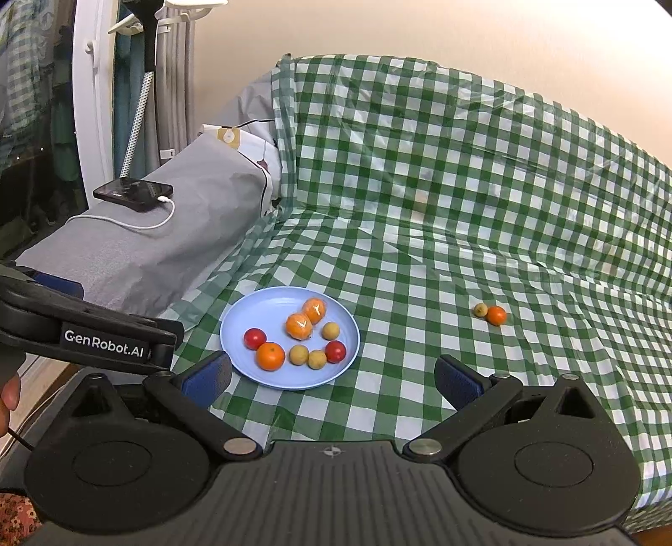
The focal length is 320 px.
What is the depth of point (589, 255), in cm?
67.4
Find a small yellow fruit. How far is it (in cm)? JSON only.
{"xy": [299, 351], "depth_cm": 41.1}
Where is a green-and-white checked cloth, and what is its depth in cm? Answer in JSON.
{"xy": [435, 190], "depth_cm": 73.6}
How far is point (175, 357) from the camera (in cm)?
38.7
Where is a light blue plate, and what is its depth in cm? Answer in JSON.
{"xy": [267, 308], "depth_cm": 49.4}
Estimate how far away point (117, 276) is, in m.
0.339
